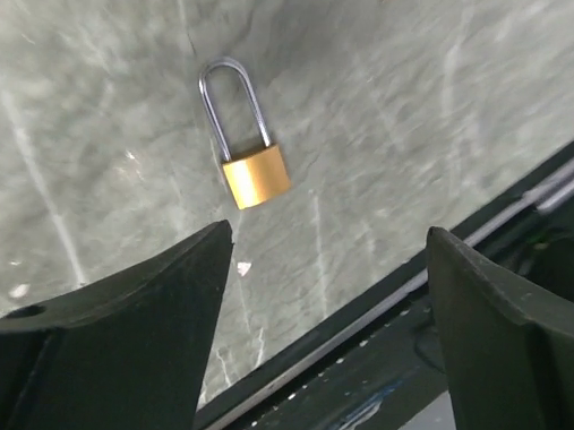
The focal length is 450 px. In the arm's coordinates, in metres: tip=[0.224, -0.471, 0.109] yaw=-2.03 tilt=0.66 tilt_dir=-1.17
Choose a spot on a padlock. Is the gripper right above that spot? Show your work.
Padlock: at (258, 178)
Spot straight below the gripper: (257, 155)
Error right in the picture ≈ 0.000 m
Error up in the picture ≈ -0.011 m
Picture right, in the arm's axes = (cos(yaw), sin(yaw)) = (cos(-2.03), sin(-2.03)) = (-0.443, -0.896)
Picture up, in the arm's axes = (-sin(yaw), cos(yaw)) = (0.896, -0.443)
Move = error right × picture right + error up × picture up = 0.000 × (-0.443, -0.896) + (-0.011) × (0.896, -0.443) = (-0.010, 0.005) m
Goal = tip + move = (0.224, -0.471) + (-0.010, 0.005) = (0.214, -0.466) m
Length of the move = √((-0.010)² + 0.005²) = 0.011 m
Lined up (within 0.02 m)? 0.011 < 0.02, so yes
